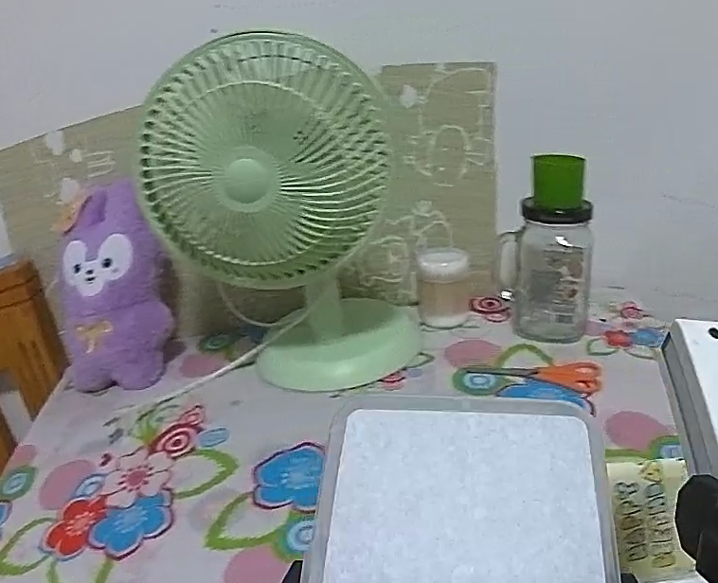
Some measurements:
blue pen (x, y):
not in view
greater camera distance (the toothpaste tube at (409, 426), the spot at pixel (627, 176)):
toothpaste tube not found
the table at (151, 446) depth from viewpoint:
49.1 cm
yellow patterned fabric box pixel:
no yellow patterned fabric box in view
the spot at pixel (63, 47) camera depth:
56.9 cm
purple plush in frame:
YES
